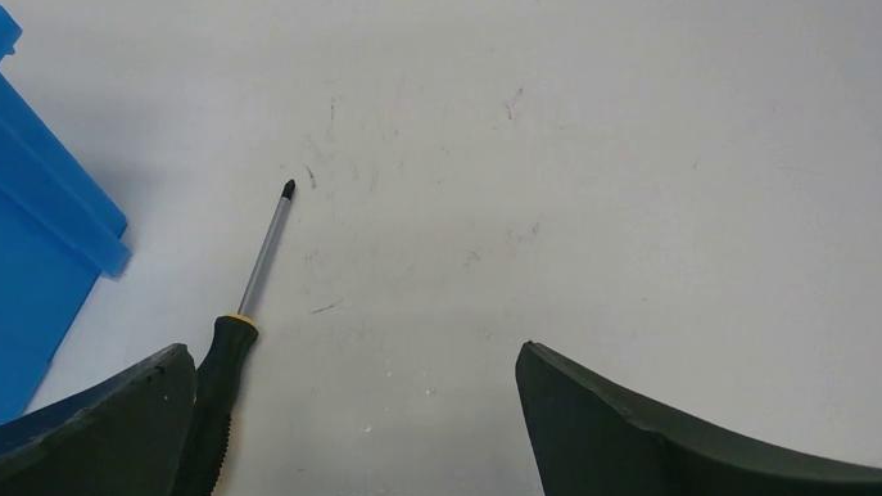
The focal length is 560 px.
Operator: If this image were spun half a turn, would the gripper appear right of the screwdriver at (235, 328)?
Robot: no
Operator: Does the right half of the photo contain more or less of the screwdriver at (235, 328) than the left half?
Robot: less
